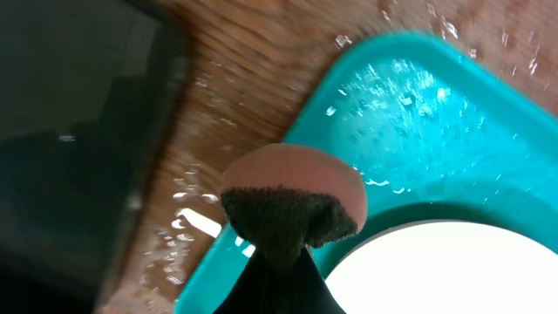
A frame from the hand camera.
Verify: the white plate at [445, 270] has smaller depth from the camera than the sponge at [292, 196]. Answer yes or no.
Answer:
No.
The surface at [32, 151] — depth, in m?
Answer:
0.218m.
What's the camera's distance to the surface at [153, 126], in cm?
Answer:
20.3cm.
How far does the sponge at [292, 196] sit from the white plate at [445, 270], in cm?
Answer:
18.6cm.
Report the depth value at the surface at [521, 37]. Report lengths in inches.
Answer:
6.6in.
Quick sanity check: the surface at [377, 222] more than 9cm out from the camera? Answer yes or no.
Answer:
Yes.
